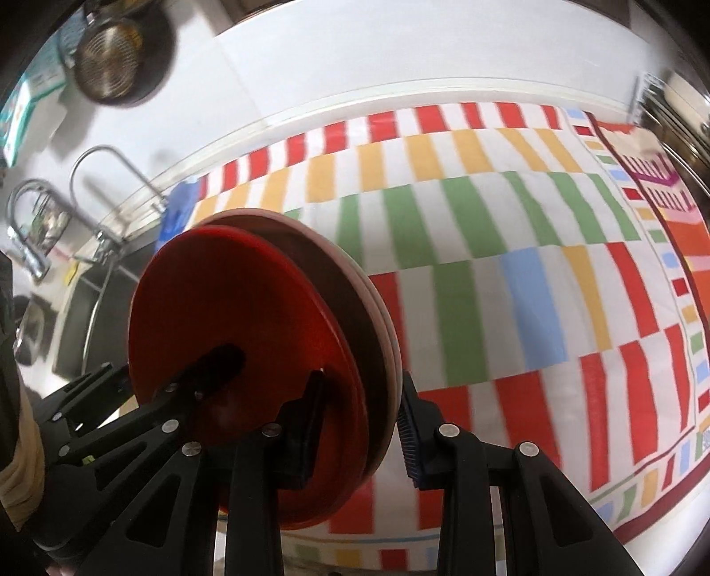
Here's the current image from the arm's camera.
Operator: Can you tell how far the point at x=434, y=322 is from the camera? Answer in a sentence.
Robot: The estimated depth of the point at x=434, y=322 from the camera is 22.0 cm.
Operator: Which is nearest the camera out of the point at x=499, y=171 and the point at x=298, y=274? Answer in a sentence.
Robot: The point at x=499, y=171 and the point at x=298, y=274 differ in depth, and the closer of them is the point at x=298, y=274.
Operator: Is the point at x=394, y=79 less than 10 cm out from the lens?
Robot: Nope
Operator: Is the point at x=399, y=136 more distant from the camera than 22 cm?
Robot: Yep
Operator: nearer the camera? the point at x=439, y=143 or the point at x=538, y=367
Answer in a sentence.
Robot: Of the point at x=439, y=143 and the point at x=538, y=367, the lower depth value goes to the point at x=538, y=367.
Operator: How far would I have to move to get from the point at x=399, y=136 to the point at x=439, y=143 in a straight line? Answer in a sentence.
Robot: In the real scene, the point at x=399, y=136 and the point at x=439, y=143 are separated by 6.1 cm, point to point.
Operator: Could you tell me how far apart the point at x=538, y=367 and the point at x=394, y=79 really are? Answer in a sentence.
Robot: The direct distance between the point at x=538, y=367 and the point at x=394, y=79 works out to 42.4 cm.
